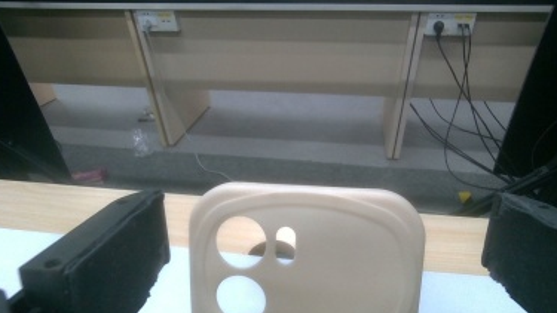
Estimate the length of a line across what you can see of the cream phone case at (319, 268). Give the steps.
True size ≈ 7.9 cm
Edge pixels: (190, 268), (422, 268)
Size in the image = 422 - 190 = 232 px
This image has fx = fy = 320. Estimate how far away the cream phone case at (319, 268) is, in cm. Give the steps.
Distance = focal length × true size / size in the image = 320 × 7.9 / 232 = 10.9 cm
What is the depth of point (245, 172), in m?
1.550
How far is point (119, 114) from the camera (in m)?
2.120
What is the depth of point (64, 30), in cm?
148.4
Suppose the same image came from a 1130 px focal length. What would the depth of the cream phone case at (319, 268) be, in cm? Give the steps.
Distance = focal length × true size / size in the image = 1130 × 7.9 / 232 = 38.5 cm
